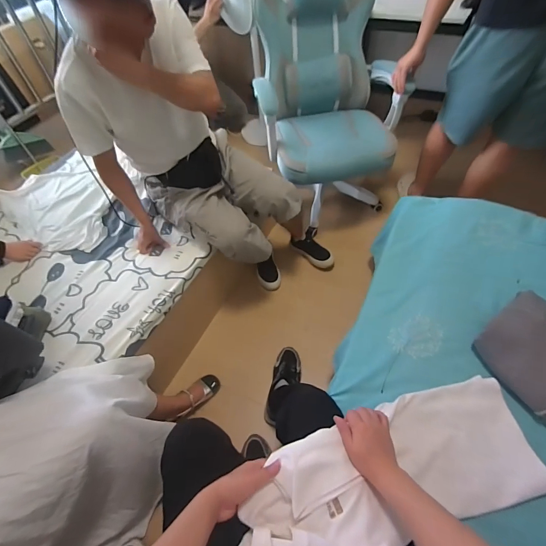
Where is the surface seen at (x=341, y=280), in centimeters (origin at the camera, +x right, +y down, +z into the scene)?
(33.0, 3.9, 153.7)

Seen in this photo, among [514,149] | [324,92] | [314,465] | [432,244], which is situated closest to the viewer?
[314,465]

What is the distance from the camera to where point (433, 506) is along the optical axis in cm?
46.0

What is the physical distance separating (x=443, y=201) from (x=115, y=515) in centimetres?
164.1

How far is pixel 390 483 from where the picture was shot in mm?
528

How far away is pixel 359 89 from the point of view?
5.842ft

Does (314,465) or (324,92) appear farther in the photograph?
(324,92)

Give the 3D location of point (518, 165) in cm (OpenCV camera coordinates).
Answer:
(111.3, -48.5, 147.8)

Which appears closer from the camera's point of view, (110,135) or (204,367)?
(110,135)

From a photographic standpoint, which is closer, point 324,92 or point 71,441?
point 71,441

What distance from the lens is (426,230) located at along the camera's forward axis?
1212 mm

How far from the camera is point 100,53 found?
83.1 centimetres

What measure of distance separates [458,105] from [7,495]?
6.357 feet

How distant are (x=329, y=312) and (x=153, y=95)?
1011 millimetres

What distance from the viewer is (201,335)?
4.624ft

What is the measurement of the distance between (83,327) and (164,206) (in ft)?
1.700

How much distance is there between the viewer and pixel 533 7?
3.216ft

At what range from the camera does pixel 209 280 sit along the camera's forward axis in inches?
55.58

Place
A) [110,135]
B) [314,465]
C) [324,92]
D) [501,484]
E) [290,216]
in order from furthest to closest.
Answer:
1. [324,92]
2. [290,216]
3. [110,135]
4. [501,484]
5. [314,465]

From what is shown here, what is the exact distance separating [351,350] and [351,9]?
167.2 cm

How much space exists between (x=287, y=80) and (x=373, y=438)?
172.6 centimetres

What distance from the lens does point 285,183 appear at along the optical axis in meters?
1.283

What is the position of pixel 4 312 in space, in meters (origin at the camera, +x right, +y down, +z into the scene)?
(-0.810, 0.120, 0.969)
